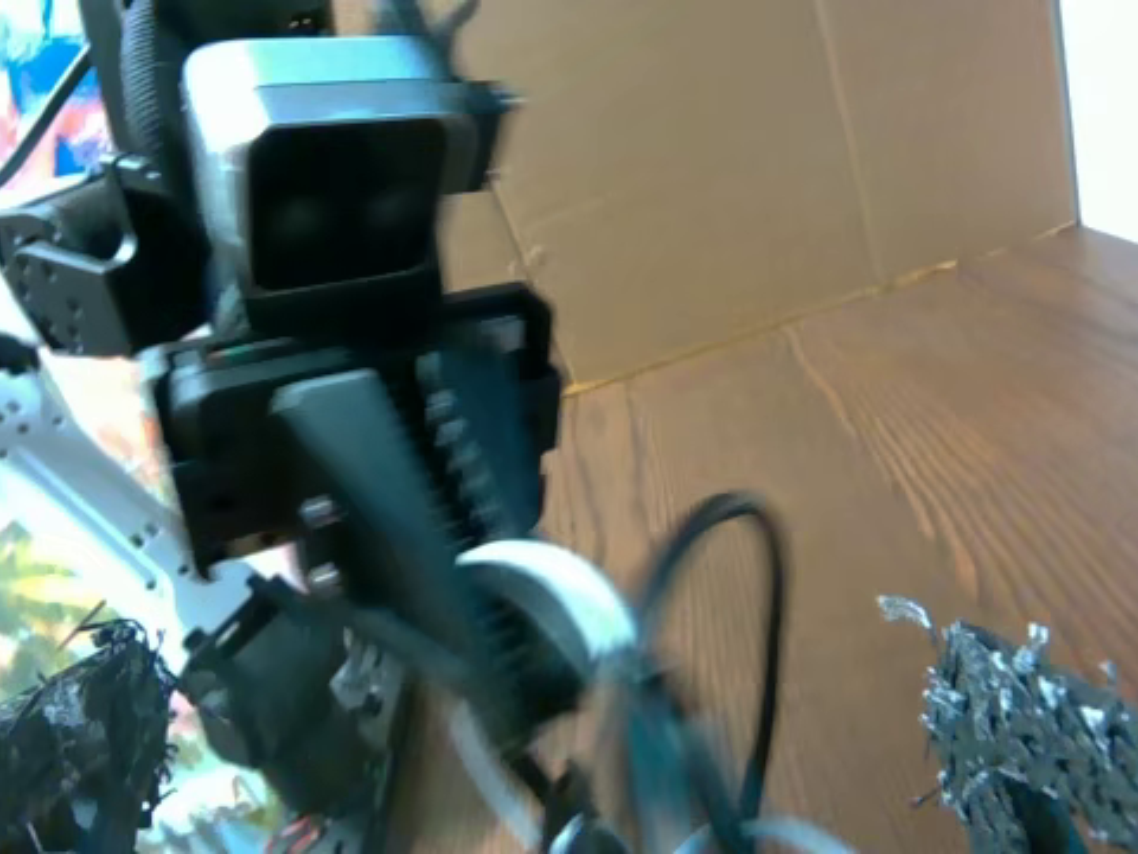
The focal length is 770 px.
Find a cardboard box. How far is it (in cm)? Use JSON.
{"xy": [771, 153], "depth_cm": 84.7}
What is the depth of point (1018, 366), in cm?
66.0
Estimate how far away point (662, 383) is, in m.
0.911
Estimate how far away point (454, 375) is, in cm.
16.9
